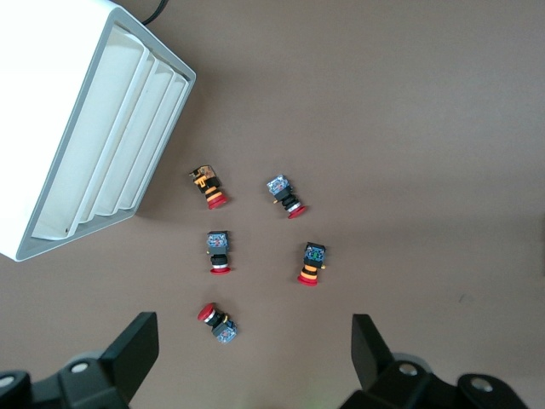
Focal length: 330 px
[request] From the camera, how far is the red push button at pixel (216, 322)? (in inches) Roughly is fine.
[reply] 25 inches
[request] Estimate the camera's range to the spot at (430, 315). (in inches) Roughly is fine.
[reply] 25 inches
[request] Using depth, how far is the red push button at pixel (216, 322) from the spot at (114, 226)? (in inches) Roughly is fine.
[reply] 11 inches
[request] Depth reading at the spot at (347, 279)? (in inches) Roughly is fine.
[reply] 25 inches
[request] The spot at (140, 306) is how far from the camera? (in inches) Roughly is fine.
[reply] 26 inches
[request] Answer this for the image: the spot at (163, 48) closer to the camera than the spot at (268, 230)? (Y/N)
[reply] Y
